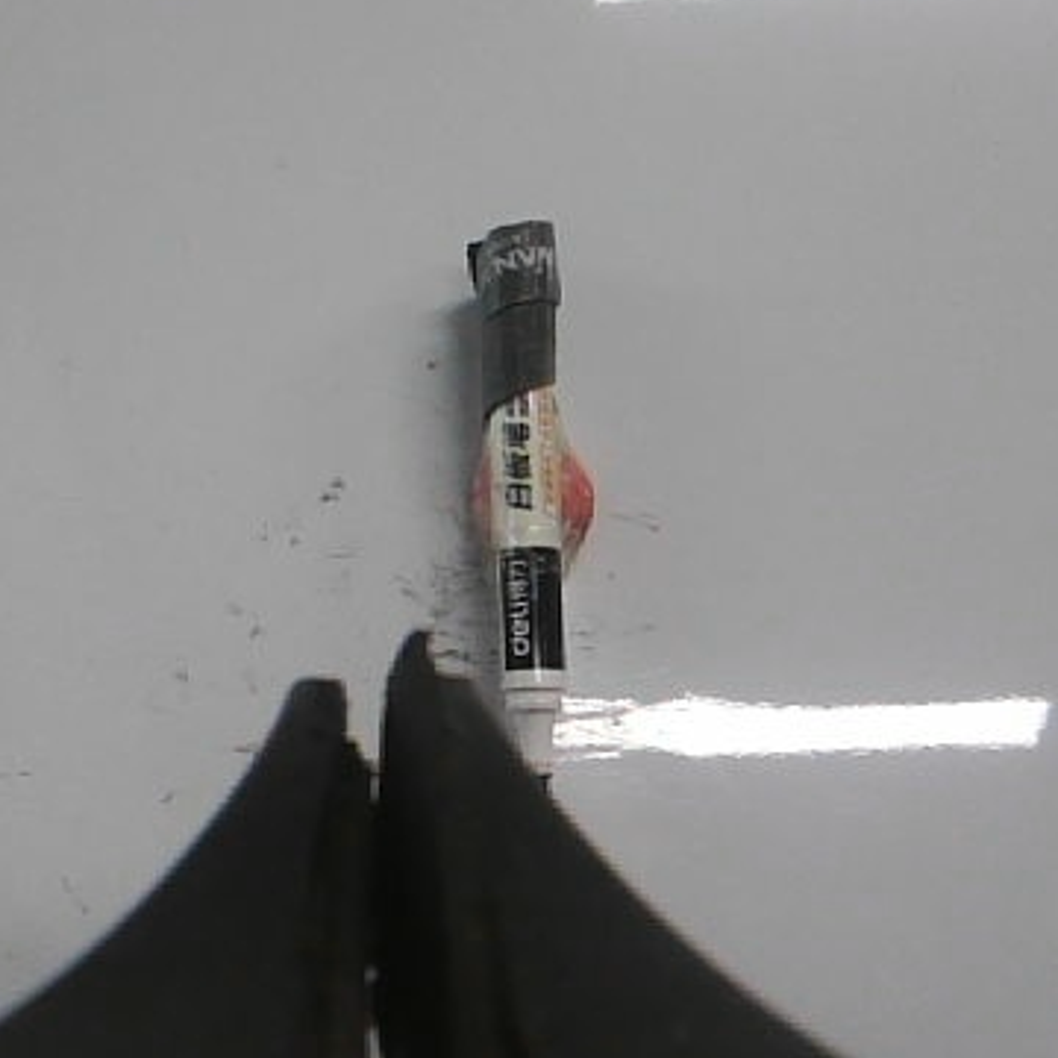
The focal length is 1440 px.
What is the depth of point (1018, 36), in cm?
38.1
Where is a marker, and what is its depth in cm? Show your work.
Position in the image: (536, 501)
Edges: (494, 230), (563, 701)
Size in the image = sqrt((563 - 494)^2 + (701 - 230)^2) = 476 px
Real size ≈ 11.2 cm
Depth = focal length * real size / size in the image = 1440 * 11.2 / 476 = 33.9 cm
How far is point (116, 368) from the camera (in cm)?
37.1
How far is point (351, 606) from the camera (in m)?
0.354
